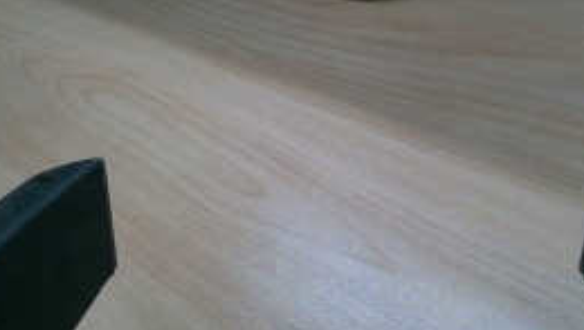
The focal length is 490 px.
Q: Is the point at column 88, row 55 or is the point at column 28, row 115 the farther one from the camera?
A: Between the point at column 88, row 55 and the point at column 28, row 115, the more distant from the lens is the point at column 88, row 55.
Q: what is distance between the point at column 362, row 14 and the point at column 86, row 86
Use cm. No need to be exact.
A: The real-world distance between the point at column 362, row 14 and the point at column 86, row 86 is approximately 12 cm.
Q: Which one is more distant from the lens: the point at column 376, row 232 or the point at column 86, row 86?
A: Measured from the camera, the farther of the point at column 376, row 232 and the point at column 86, row 86 is the point at column 86, row 86.
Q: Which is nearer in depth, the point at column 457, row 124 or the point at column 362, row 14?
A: Of the point at column 362, row 14 and the point at column 457, row 124, the one nearer the lens is the point at column 457, row 124.
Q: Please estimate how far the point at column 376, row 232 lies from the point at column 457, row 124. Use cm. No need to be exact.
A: Measured in 3D, the distance from the point at column 376, row 232 to the point at column 457, row 124 is 5 cm.
